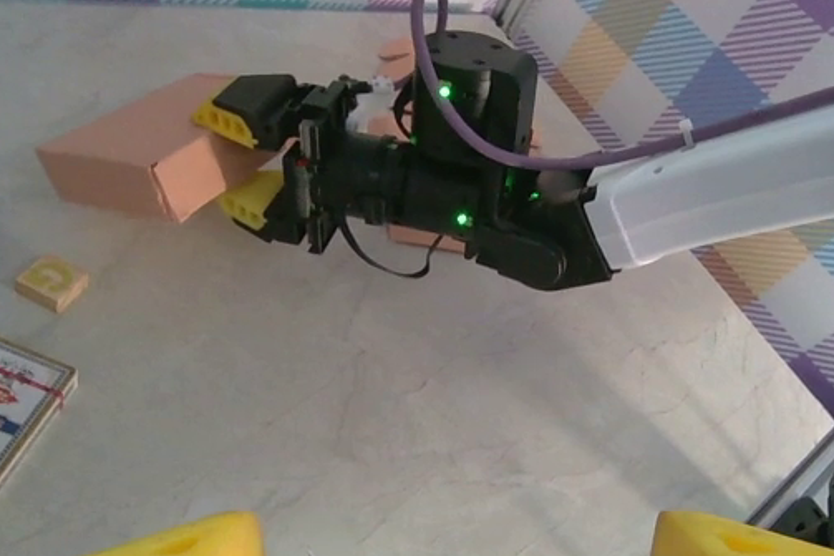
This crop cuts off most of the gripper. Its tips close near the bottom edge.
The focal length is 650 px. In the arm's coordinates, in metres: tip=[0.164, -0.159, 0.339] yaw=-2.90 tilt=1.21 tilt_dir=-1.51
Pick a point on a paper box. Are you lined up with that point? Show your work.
Paper box: at (116, 165)
Spot straight below the gripper: below the picture
Offset right in the picture ≈ -0.123 m
Offset up in the picture ≈ 0.291 m
Picture right, in the arm's axes = (cos(yaw), sin(yaw)) = (cos(-2.90), sin(-2.90)) = (-0.971, -0.239)
Picture up, in the arm's axes = (-sin(yaw), cos(yaw)) = (0.239, -0.971)
Move = offset right · picture right + offset up · picture up = -0.123 · (-0.971, -0.239) + 0.291 · (0.239, -0.971) = (0.189, -0.253) m
New position = tip + move = (0.164, -0.159) + (0.189, -0.253) = (0.353, -0.412) m
Length of the move = √(0.189² + (-0.253)²) = 0.316 m
Lined up (within 0.02 m)? 0.316 ≥ 0.02, so no
